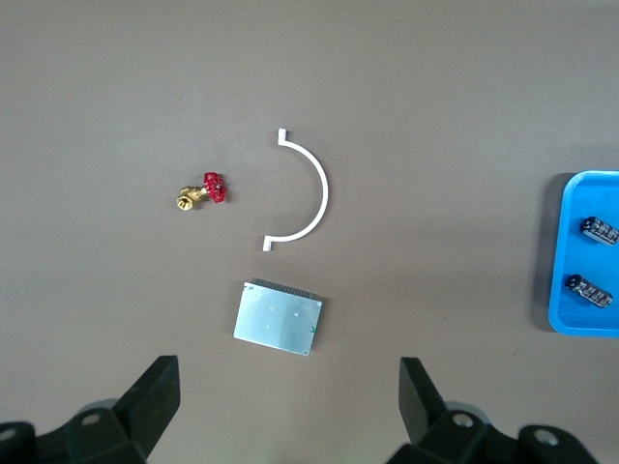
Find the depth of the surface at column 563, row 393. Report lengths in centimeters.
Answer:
64.5 centimeters.
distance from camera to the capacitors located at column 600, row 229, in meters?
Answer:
0.575 meters.
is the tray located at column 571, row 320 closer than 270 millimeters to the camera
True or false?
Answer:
False.
